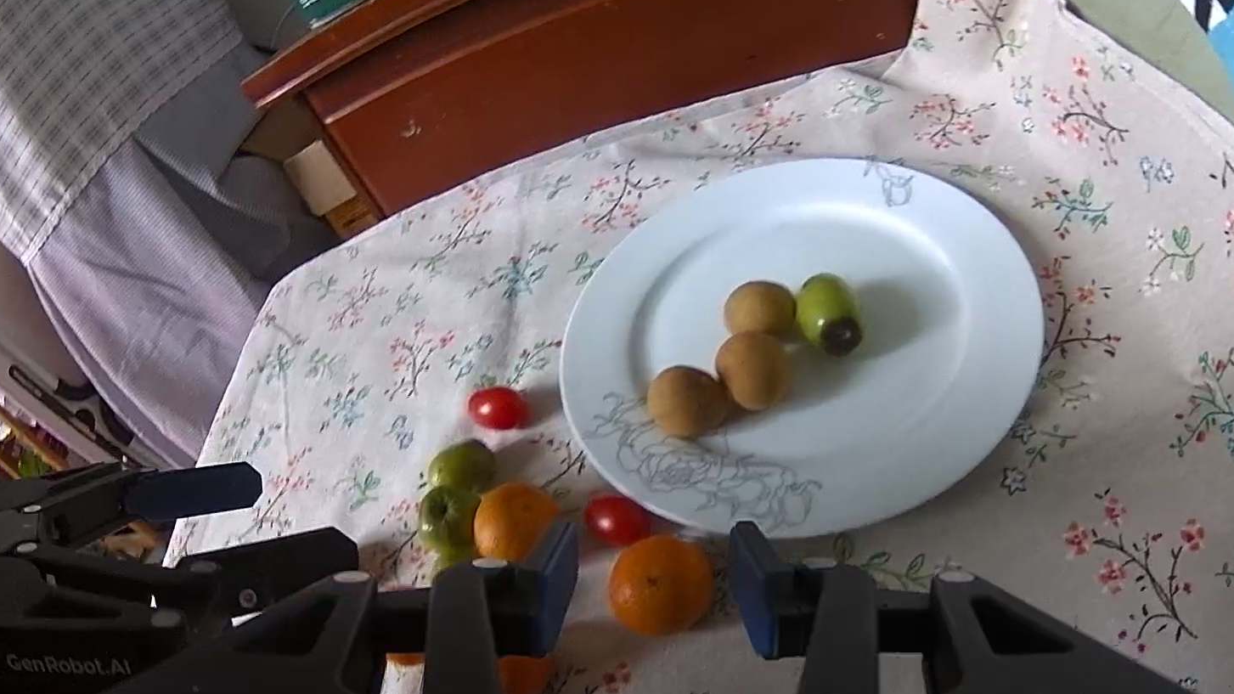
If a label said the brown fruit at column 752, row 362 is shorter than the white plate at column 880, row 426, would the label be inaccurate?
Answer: no
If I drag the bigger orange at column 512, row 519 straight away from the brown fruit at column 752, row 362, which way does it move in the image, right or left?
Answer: left
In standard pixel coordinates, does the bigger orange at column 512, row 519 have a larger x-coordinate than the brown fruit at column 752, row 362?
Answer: no
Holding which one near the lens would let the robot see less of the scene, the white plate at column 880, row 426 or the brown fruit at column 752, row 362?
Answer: the white plate
